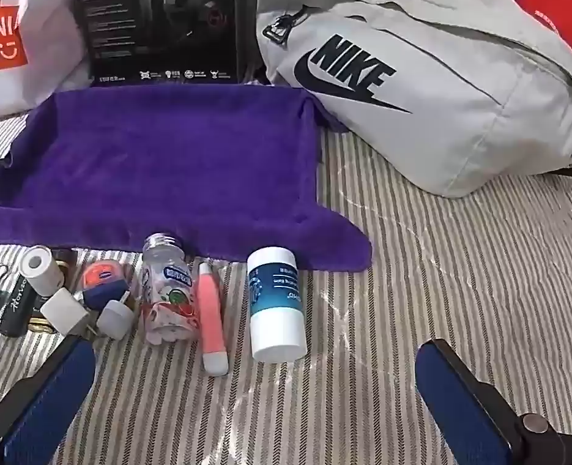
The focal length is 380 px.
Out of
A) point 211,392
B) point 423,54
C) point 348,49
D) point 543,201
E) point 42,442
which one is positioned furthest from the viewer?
point 543,201

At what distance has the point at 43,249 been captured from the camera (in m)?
0.247

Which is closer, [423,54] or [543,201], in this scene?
[423,54]

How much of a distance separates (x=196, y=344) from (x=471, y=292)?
0.735 ft

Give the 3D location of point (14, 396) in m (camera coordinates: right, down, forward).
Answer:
(-0.061, 0.038, 0.063)

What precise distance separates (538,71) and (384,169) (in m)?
0.187

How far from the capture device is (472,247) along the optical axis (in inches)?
12.45

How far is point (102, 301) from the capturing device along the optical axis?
25.2 centimetres

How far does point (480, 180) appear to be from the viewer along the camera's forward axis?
0.335m

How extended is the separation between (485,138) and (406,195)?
0.327 ft

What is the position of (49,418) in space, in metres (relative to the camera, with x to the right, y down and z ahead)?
(-0.054, 0.044, 0.068)

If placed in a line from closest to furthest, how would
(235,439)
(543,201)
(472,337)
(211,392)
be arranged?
(235,439)
(211,392)
(472,337)
(543,201)

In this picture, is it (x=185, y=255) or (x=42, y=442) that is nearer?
(x=42, y=442)

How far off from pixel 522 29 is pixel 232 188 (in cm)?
29.7

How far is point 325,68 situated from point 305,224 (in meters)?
0.184

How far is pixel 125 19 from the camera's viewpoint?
0.386 m

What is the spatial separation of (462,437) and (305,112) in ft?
1.132

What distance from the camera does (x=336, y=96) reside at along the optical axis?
36.3 cm

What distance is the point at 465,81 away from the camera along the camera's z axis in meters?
0.270

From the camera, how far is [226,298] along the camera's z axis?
10.82 inches

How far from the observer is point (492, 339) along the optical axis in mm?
259

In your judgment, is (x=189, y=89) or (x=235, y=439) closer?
(x=235, y=439)

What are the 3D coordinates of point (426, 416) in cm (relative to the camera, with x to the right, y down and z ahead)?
(9.8, 12.4, 22.2)
